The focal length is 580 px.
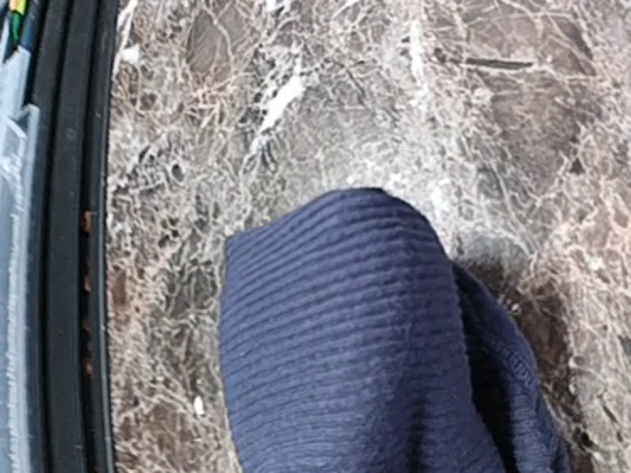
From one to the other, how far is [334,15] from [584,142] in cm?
8.4

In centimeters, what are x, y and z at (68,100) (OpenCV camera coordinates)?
(-11.3, -6.3, 24.3)

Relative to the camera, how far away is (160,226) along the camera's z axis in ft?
0.60

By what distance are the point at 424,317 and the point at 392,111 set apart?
0.07 metres

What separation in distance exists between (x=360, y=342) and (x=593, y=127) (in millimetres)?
73

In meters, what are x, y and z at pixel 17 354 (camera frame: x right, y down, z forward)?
(-0.124, 0.048, 0.215)

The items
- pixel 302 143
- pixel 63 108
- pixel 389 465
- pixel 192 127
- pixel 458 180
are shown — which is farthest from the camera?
pixel 63 108

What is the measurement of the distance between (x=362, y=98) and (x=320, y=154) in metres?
0.02

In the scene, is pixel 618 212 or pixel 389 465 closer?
pixel 389 465

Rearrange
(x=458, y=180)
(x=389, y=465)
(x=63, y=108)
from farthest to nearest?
(x=63, y=108), (x=458, y=180), (x=389, y=465)

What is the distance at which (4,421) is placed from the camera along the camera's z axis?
21.1cm

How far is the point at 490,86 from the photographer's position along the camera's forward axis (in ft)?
0.42

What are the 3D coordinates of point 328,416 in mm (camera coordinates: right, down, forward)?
(2, 26, 81)

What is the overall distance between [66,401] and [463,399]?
161 millimetres

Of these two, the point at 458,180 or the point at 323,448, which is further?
the point at 458,180

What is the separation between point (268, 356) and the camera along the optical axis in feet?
0.30

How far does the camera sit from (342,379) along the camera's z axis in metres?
0.08

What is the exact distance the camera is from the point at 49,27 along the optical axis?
11.08 inches

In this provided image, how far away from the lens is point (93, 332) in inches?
7.54

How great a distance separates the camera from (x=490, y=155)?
12.5 cm

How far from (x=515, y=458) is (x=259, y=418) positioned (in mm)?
46

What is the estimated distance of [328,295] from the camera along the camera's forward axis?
8.6cm

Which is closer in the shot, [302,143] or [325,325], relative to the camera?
[325,325]
